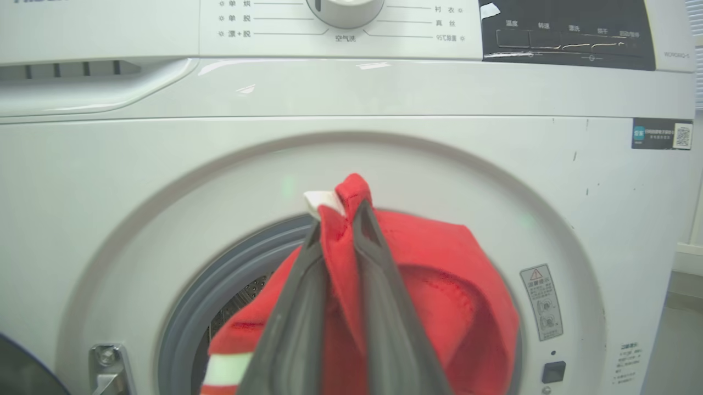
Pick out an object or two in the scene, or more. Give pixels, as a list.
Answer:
- clothes [440,264]

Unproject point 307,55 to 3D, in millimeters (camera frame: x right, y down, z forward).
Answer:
(-28, -94, 187)

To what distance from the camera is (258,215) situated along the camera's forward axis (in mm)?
214

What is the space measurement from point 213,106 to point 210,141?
0.024 m

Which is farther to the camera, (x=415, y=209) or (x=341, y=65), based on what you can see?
(x=415, y=209)

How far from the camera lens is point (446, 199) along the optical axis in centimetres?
22.1

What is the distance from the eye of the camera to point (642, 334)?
0.789ft

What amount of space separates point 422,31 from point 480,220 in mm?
155

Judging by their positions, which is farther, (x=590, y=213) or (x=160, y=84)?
(x=590, y=213)

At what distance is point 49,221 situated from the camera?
18.6 cm

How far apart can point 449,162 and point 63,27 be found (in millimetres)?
295

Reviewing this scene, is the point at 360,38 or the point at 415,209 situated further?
the point at 415,209

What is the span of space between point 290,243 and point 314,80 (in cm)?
12.6

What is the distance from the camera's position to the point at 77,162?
18.2cm

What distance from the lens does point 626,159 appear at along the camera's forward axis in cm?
21.0

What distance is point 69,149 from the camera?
0.594 ft

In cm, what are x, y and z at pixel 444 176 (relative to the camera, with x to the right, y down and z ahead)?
(7.6, -1.1, 21.5)

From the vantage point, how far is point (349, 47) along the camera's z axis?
18.8cm
